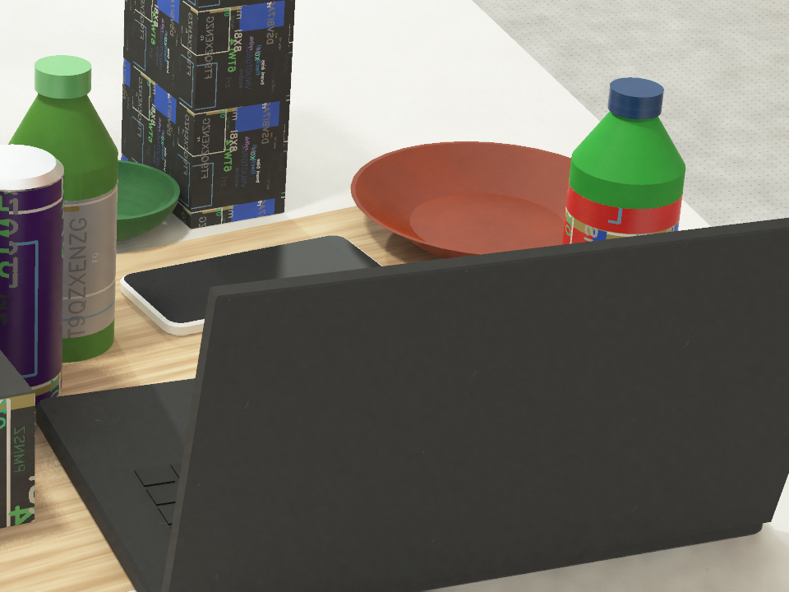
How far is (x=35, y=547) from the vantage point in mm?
1263

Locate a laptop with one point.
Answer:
[452, 419]

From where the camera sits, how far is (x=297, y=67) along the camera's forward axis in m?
1.86

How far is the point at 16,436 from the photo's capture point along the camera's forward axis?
1.26m

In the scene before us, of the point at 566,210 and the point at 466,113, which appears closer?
the point at 566,210

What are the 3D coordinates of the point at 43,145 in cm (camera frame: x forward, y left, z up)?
(138.7, 18.4, 7.9)

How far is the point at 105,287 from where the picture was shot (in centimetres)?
143.2

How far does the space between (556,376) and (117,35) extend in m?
0.79

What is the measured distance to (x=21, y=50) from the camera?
73.01 inches

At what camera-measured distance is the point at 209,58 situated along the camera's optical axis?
5.113ft

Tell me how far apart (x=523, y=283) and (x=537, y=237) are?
485mm

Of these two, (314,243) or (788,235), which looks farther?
(314,243)

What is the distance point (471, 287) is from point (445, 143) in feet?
1.89

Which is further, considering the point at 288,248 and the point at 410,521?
the point at 288,248

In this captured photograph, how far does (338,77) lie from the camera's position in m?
1.85

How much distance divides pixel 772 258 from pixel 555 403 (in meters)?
0.12

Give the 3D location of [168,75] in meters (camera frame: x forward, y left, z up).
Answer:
(1.592, 0.137, 0.133)

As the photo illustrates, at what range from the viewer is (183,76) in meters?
1.57
